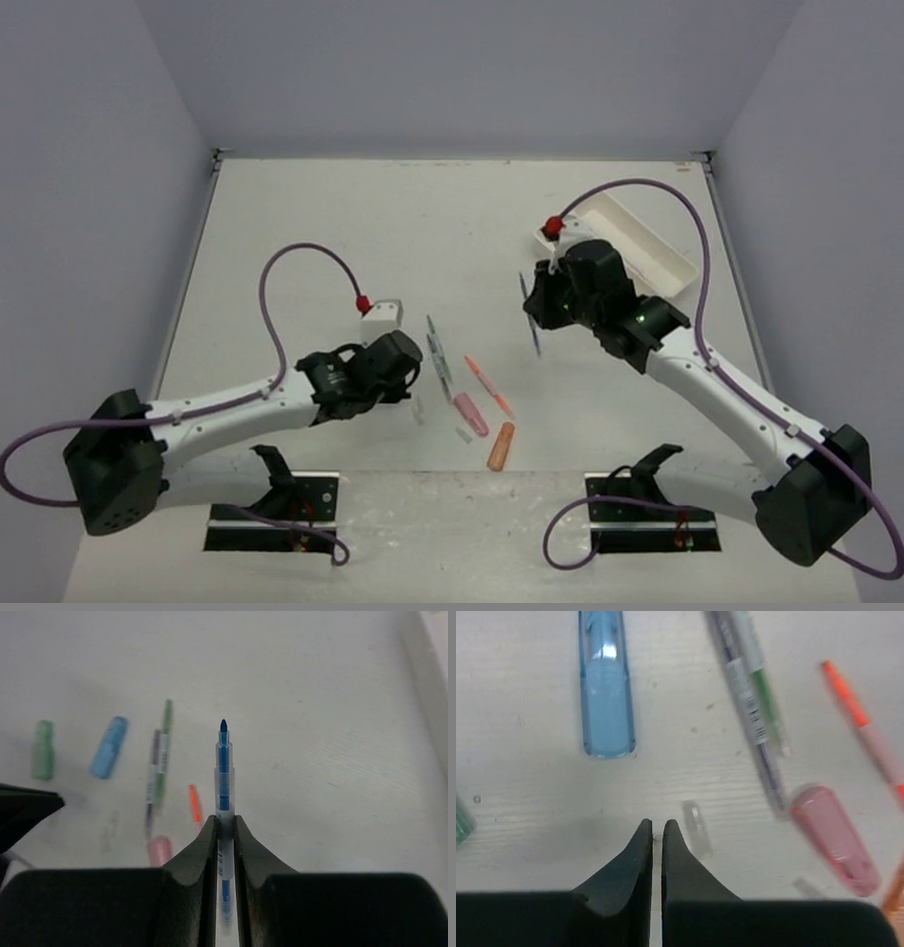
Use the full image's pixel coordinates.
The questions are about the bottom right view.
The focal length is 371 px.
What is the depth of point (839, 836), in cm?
23.0
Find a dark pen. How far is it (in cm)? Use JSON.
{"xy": [742, 689], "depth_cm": 20.5}
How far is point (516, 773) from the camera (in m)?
0.19
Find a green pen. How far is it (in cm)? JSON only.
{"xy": [751, 652], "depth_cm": 20.1}
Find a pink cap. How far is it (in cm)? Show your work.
Position in the image: (834, 839)
Edges: (819, 853), (856, 830)
Size in pixels = √((856 − 819)² + (853 − 830)²) = 44 px
True size ≈ 2.7 cm
Distance = focal length × true size ÷ size in pixels = 371 × 2.7 ÷ 44 = 22.8 cm
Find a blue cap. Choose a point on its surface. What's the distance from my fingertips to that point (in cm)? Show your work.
Where the fingertips would meet: at (656, 848), depth ≈ 14.8 cm
Blue cap: at (605, 670), depth ≈ 18.1 cm
Ahead = object depth − fingertip depth = 18.1 − 14.8 = 3.3 cm
Right of the fingertips ≈ -2.7 cm
Down from the fingertips ≈ -8.1 cm
Total distance = √(ahead² + right² + down²) = √(3.3² + (-2.7)² + (-8.1)²) = 9.2 cm
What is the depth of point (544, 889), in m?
0.21
